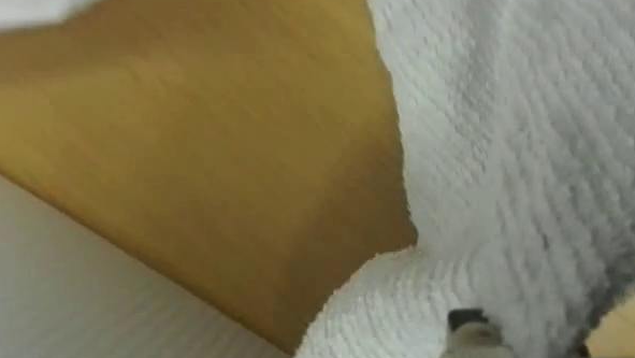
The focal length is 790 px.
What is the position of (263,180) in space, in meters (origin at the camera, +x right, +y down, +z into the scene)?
(-0.023, 0.001, 0.350)

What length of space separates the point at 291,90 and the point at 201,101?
4.1 centimetres

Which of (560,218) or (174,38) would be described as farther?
(174,38)

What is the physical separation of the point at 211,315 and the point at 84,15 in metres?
0.14

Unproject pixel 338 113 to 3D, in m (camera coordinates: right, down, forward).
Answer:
(0.009, -0.027, 0.335)

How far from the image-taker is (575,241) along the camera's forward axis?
0.14 m

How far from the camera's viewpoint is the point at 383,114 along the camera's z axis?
1.082ft

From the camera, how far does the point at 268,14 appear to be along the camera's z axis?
1.093ft

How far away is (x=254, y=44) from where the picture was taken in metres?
0.34

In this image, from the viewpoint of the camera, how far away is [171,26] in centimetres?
34.4

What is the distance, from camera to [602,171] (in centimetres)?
14.3

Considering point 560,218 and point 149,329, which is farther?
point 149,329

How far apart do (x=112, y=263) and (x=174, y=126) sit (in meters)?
0.07

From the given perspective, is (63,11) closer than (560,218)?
No

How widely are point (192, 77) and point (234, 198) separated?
55 millimetres

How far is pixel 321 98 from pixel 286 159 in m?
0.03

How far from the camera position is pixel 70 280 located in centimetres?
31.7

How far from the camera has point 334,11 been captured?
326mm

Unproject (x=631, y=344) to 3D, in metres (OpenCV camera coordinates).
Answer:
(0.135, 0.071, 0.327)

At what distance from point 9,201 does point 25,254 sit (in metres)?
0.05

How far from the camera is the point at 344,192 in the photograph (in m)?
0.34
